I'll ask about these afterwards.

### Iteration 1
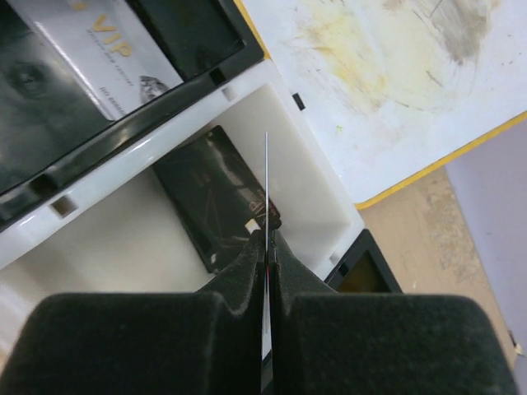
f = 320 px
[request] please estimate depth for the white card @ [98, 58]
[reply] around 0.193 m

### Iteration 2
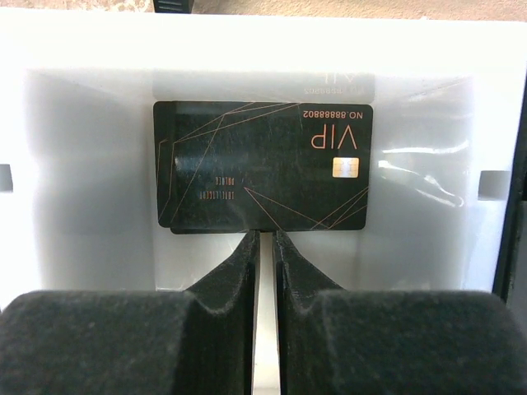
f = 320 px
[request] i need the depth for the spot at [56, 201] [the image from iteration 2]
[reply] around 0.094 m
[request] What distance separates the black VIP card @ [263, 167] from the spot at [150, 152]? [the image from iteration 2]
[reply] around 0.050 m

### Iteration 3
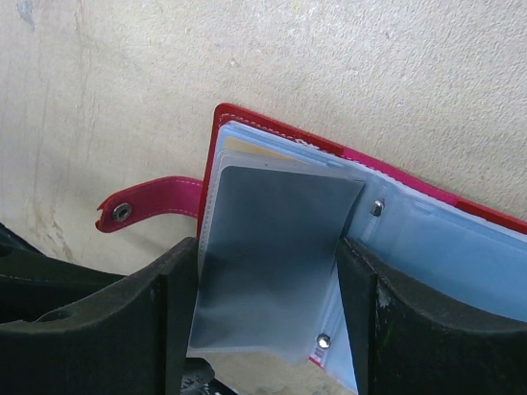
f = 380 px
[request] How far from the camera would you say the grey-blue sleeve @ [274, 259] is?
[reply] around 0.143 m
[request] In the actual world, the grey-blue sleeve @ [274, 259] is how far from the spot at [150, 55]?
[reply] around 0.113 m

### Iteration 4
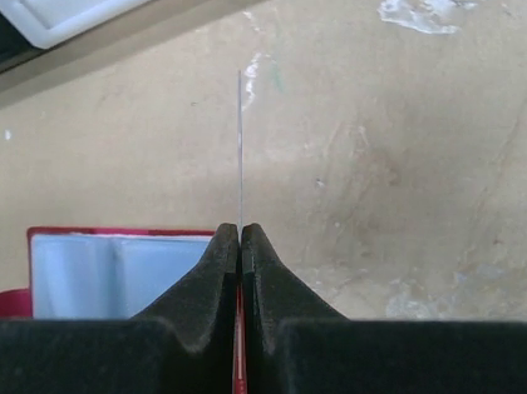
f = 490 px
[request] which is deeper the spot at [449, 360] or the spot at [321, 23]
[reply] the spot at [321, 23]
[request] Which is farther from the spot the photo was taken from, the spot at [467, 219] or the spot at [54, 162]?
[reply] the spot at [54, 162]
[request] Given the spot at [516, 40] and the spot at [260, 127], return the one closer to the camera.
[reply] the spot at [516, 40]

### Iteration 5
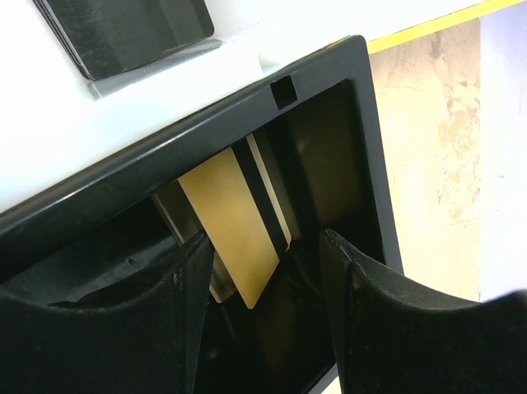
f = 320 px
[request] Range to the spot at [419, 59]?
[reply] around 0.239 m
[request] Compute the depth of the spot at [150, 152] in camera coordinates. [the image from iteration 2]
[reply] around 0.141 m
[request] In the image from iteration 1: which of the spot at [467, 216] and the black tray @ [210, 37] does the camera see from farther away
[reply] the spot at [467, 216]

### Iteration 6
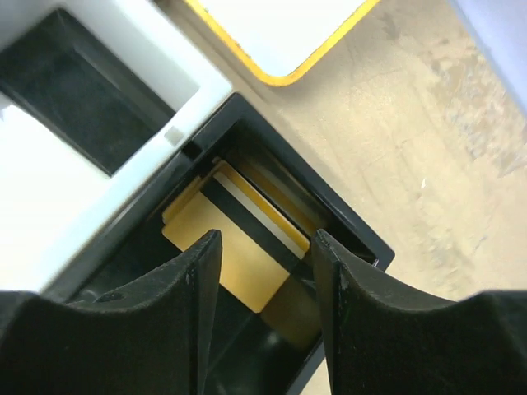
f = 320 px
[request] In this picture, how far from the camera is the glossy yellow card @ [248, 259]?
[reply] around 0.217 m
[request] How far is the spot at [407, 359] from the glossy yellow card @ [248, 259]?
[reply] around 0.166 m
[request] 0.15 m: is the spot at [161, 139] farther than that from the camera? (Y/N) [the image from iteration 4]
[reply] Y
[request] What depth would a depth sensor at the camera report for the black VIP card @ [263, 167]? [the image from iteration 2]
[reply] around 0.142 m
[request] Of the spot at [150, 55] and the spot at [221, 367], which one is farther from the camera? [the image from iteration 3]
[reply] the spot at [221, 367]
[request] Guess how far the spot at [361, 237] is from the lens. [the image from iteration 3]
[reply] around 0.141 m
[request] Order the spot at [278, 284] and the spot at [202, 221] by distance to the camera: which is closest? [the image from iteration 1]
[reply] the spot at [278, 284]
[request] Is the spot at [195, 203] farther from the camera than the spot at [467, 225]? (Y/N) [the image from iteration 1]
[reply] N
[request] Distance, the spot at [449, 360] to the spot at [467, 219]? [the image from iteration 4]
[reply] around 0.181 m
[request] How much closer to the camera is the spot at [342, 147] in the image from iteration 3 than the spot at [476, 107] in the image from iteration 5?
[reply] 0.165 m
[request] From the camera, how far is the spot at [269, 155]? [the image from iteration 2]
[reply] around 0.141 m
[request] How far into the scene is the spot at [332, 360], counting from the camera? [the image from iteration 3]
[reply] around 0.165 m
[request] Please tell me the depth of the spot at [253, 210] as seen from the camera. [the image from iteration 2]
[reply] around 0.145 m
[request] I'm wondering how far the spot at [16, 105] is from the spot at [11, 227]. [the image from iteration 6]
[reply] around 0.067 m
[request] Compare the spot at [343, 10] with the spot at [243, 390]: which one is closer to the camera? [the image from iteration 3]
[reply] the spot at [343, 10]
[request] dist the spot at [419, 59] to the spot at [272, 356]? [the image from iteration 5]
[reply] around 0.229 m
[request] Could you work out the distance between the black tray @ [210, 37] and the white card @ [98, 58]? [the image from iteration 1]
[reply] around 0.070 m
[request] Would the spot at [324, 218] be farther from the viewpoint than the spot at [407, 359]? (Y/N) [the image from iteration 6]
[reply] Y
